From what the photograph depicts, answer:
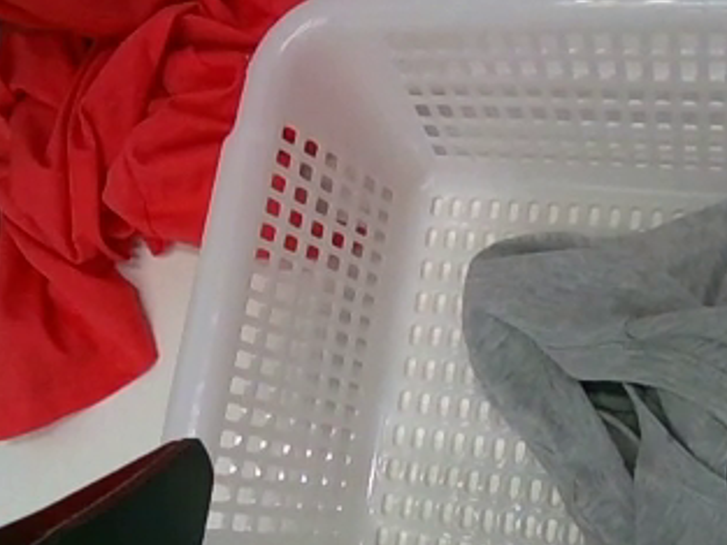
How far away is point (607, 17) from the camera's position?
32.6 cm

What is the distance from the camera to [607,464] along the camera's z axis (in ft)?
1.09

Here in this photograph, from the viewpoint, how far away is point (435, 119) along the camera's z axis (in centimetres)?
40.4

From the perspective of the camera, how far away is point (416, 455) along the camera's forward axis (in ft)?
1.33

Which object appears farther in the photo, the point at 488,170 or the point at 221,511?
the point at 488,170

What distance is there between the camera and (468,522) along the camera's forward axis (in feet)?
1.27

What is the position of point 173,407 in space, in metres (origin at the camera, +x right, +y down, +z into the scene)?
(-0.069, 0.050, 0.341)

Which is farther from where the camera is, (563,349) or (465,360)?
(465,360)

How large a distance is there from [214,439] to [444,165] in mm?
172

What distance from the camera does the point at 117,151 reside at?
0.46 metres

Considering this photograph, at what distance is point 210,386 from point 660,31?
8.21 inches

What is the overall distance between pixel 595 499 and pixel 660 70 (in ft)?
0.54

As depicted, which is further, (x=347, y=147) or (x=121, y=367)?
(x=121, y=367)

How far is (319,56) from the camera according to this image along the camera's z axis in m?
0.37

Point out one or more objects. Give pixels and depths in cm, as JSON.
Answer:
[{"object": "basket", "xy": [658, 1], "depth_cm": 31.7}]

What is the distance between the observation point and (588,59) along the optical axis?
34.5 cm

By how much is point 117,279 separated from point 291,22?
7.03 inches

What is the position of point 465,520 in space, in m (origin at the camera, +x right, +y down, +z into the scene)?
(0.045, 0.109, 0.389)
